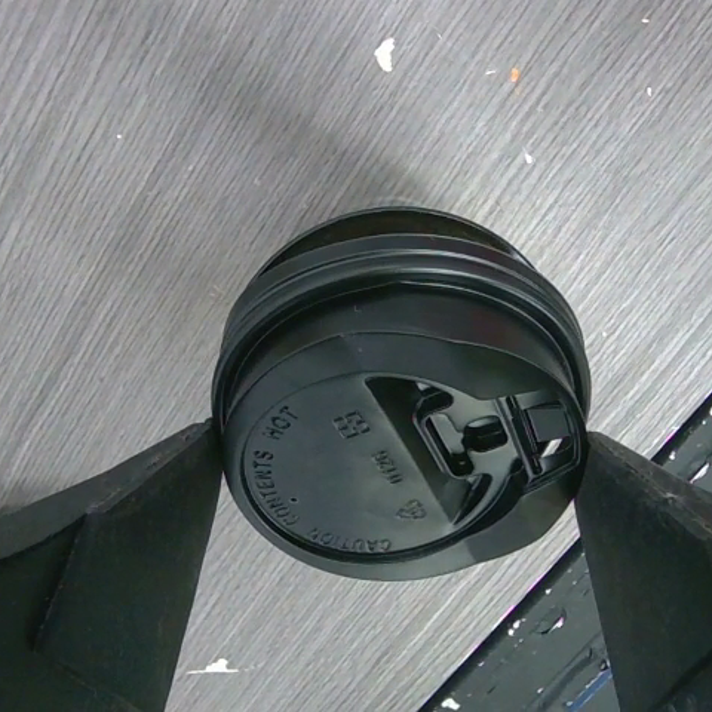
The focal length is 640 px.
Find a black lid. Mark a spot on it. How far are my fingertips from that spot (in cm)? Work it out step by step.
Where the fingertips would meet: pixel (393, 436), depth ≈ 14.9 cm
Black lid: pixel (402, 378), depth ≈ 12.4 cm
Forward = object depth - fingertip depth = 12.4 - 14.9 = -2.5 cm
Right of the fingertips ≈ 0.2 cm
Down from the fingertips ≈ -1.4 cm
Straight-line distance = √(forward² + right² + down²) = √((-2.5)² + 0.2² + (-1.4)²) = 2.9 cm
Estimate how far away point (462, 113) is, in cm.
22.9
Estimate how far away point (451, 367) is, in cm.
12.1
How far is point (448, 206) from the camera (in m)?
0.241
